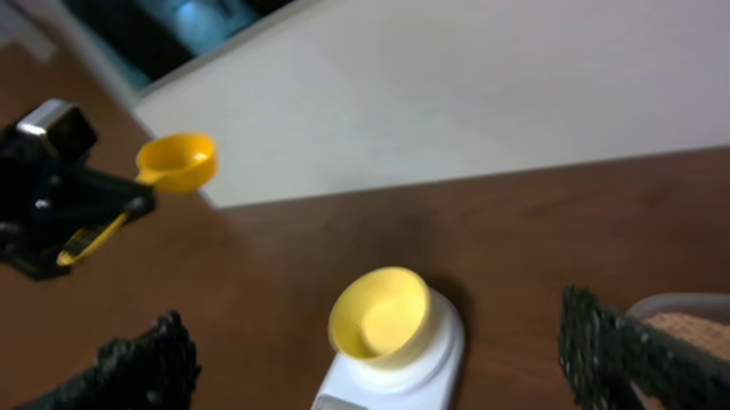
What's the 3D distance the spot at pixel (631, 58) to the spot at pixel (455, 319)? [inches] about 15.0 inches
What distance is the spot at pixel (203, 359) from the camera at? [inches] about 24.1 inches
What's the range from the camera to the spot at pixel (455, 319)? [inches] about 16.8 inches
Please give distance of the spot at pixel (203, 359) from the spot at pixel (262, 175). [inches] about 17.5 inches
